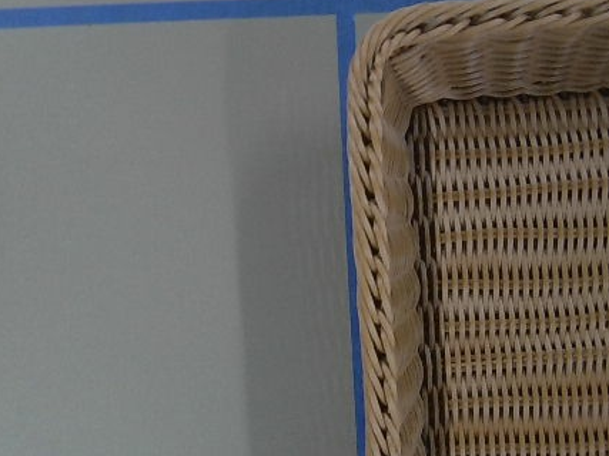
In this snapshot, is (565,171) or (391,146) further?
(565,171)

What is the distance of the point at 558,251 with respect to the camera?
0.345m

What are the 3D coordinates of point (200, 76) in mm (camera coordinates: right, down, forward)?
(-55, -80, 346)

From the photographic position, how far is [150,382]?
1.146ft

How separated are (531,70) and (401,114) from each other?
6.5cm

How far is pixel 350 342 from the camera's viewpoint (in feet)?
1.164

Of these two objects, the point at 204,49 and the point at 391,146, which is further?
the point at 204,49

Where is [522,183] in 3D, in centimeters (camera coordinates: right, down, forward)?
(11.2, -2.3, 34.2)

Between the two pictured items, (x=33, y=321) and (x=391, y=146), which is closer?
(x=391, y=146)

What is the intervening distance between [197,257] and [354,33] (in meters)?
0.145

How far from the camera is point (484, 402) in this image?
0.342 m

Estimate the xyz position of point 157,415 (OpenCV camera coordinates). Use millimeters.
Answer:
(-78, 99, 350)

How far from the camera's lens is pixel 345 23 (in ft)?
1.146

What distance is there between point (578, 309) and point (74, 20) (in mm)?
302

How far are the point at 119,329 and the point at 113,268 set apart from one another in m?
0.033

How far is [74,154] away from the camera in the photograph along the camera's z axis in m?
0.343

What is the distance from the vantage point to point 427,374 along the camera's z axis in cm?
34.2

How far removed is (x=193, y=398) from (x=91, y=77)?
17.7cm

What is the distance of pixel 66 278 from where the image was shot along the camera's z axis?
345mm

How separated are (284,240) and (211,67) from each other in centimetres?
9.9

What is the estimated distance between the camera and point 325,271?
1.158ft
